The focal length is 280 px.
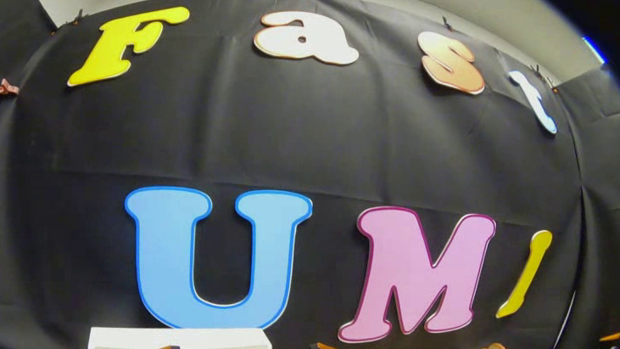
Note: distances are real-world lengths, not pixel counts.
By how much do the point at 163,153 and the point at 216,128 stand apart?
0.108 metres

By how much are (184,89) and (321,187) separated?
13.28 inches

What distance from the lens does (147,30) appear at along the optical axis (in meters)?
0.509

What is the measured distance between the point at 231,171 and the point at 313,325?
34.7 centimetres

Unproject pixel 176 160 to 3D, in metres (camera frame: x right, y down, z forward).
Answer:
(-0.227, -0.034, 0.431)

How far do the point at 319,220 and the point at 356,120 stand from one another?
0.741ft

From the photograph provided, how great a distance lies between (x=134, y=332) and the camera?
0.669 ft

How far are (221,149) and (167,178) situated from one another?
0.110 meters

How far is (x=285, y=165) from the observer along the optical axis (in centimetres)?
46.3

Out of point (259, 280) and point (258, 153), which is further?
point (258, 153)

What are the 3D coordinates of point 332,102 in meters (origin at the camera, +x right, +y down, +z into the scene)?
(0.049, -0.159, 0.512)

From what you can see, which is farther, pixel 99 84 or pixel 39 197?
pixel 99 84

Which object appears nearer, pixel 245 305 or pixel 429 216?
pixel 245 305

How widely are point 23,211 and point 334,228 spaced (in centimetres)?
66.4

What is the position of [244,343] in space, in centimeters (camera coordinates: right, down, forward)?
(-7.0, 22.9, 26.0)

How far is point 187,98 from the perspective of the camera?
46.8 centimetres

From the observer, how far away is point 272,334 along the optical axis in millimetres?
402

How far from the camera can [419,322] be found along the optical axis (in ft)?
1.494

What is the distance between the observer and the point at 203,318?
0.375 meters

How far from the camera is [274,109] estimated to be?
1.603ft

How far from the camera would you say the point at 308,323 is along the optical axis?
1.375ft
